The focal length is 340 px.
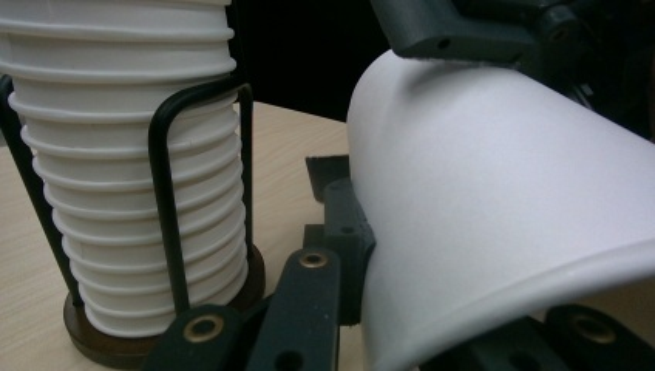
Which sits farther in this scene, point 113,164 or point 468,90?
point 113,164

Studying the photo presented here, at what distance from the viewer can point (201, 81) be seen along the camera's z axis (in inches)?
5.09

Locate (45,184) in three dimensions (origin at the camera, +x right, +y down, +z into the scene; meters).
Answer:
(-0.118, 0.000, 0.139)

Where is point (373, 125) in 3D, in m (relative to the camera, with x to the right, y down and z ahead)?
(0.015, -0.019, 0.108)

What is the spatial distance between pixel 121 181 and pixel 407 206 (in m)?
0.108

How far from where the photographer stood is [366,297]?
78mm

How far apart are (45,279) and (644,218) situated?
277 millimetres

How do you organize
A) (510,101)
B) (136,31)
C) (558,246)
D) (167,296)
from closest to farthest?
(558,246) → (510,101) → (136,31) → (167,296)

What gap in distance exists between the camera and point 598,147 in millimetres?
61

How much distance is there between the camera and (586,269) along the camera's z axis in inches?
1.82

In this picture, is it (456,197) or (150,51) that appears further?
(150,51)

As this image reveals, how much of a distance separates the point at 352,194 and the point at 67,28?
0.099m

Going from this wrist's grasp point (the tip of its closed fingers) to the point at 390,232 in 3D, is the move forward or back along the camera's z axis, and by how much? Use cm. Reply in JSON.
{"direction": "back", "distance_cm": 3.6}

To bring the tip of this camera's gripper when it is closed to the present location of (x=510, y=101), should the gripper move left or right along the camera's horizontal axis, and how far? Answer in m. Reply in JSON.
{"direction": "right", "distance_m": 0.032}

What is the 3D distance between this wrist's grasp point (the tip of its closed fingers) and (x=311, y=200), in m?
0.200

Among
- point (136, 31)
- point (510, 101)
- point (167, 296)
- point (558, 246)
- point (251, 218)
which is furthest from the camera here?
point (251, 218)

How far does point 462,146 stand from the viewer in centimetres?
7.2

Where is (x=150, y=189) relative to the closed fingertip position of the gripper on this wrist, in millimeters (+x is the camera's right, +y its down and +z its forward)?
(-78, -5, 16)

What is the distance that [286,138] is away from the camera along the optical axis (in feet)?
1.522

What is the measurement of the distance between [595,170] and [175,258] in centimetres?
14.1

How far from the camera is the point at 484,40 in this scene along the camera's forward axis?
0.086m

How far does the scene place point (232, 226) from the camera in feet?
0.553

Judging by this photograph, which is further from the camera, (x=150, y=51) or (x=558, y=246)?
(x=150, y=51)

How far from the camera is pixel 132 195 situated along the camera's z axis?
0.423ft

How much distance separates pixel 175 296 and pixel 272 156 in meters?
0.264

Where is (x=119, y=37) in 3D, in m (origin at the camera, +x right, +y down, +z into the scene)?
(-0.066, -0.047, 0.106)

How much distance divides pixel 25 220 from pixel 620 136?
0.354m
